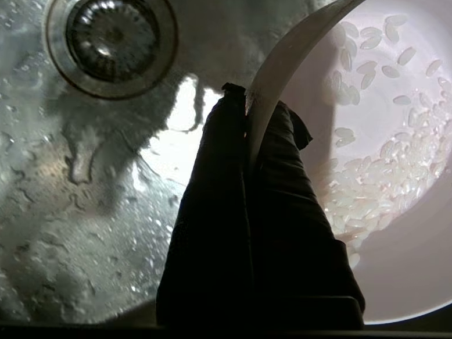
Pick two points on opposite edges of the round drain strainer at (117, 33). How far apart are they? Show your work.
Actual size ≈ 11.1 cm
Endpoints: (46, 33), (175, 33)
Apparent size = 175 - 46 = 129 px
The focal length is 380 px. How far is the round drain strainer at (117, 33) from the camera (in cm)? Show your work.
Depth = focal length · actual size / apparent size = 380 · 11.1 / 129 = 32.7 cm
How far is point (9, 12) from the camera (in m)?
0.314
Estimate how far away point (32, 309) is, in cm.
38.8
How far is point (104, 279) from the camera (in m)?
0.395
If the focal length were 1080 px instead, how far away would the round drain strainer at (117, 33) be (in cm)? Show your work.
Depth = focal length · actual size / apparent size = 1080 · 11.1 / 129 = 92.9 cm
